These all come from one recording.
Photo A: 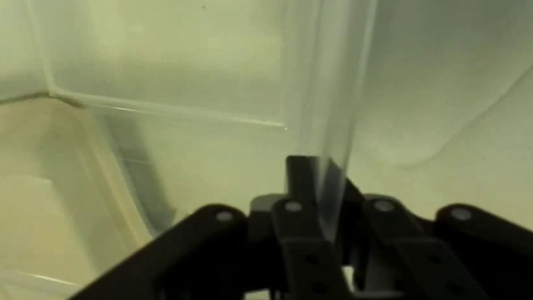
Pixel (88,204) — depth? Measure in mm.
301 mm
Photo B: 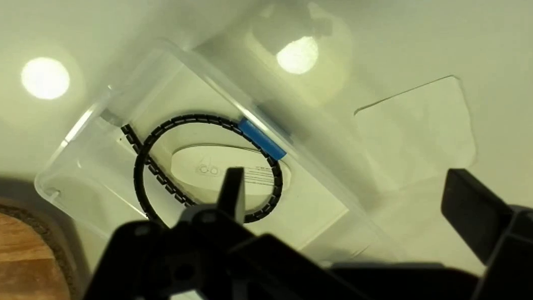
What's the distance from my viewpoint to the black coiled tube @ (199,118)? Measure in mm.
430 mm
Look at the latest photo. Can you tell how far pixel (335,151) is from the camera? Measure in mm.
450 mm
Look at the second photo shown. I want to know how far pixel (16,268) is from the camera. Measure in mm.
495 mm
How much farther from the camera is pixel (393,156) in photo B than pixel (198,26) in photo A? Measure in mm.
164 mm
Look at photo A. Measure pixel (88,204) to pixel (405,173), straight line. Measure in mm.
209 mm
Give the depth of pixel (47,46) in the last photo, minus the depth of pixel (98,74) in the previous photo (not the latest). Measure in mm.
88 mm
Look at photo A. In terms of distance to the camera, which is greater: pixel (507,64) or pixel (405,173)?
pixel (405,173)
